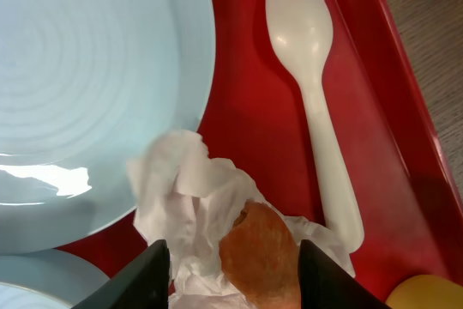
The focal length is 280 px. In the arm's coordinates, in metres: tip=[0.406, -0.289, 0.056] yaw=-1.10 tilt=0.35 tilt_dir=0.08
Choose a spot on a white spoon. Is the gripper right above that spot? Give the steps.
White spoon: pixel (297, 17)
Where the gripper would land: (225, 225)
Error right in the image ≈ 0.038 m
Error up in the image ≈ 0.096 m
Image right, in the arm's axes = (cos(yaw), sin(yaw)) = (cos(-1.10), sin(-1.10)) = (0.454, -0.891)
Image up, in the arm's axes = (-sin(yaw), cos(yaw)) = (0.891, 0.454)
Move = error right * image right + error up * image up = 0.038 * (0.454, -0.891) + 0.096 * (0.891, 0.454) = (0.103, 0.010) m
Goal = tip + move = (0.406, -0.289) + (0.103, 0.010) = (0.509, -0.279) m
Distance to move = sqrt(0.103^2 + 0.010^2) = 0.103 m
Lined up (within 0.02 m)? 0.103 >= 0.02, so no
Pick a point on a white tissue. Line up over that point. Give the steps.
White tissue: pixel (193, 190)
Where the gripper would land: (225, 225)
Error right in the image ≈ -0.013 m
Error up in the image ≈ 0.018 m
Image right, in the arm's axes = (cos(yaw), sin(yaw)) = (cos(-1.10), sin(-1.10)) = (0.454, -0.891)
Image up, in the arm's axes = (-sin(yaw), cos(yaw)) = (0.891, 0.454)
Move = error right * image right + error up * image up = -0.013 * (0.454, -0.891) + 0.018 * (0.891, 0.454) = (0.010, 0.020) m
Goal = tip + move = (0.406, -0.289) + (0.010, 0.020) = (0.416, -0.269) m
Distance to move = sqrt(0.010^2 + 0.020^2) = 0.022 m
Lined up already (within 0.02 m)? 0.022 >= 0.02, so no
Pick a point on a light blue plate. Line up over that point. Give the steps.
Light blue plate: pixel (87, 69)
Where the gripper would land: (225, 225)
Error right in the image ≈ -0.063 m
Error up in the image ≈ 0.068 m
Image right, in the arm's axes = (cos(yaw), sin(yaw)) = (cos(-1.10), sin(-1.10)) = (0.454, -0.891)
Image up, in the arm's axes = (-sin(yaw), cos(yaw)) = (0.891, 0.454)
Move = error right * image right + error up * image up = -0.063 * (0.454, -0.891) + 0.068 * (0.891, 0.454) = (0.032, 0.087) m
Goal = tip + move = (0.406, -0.289) + (0.032, 0.087) = (0.438, -0.202) m
Distance to move = sqrt(0.032^2 + 0.087^2) = 0.093 m
Lined up already (within 0.02 m)? 0.093 >= 0.02, so no
